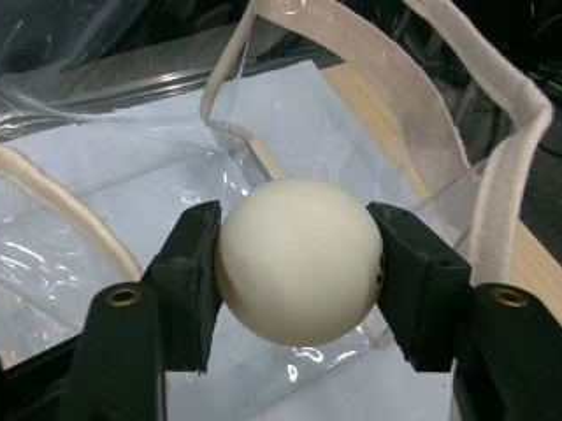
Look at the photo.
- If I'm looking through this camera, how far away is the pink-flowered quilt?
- No pink-flowered quilt in this image.
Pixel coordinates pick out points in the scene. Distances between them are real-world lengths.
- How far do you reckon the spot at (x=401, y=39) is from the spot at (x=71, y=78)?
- ~0.181 m.
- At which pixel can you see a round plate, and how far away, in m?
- Can't see any round plate.
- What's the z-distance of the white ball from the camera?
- ~0.077 m.
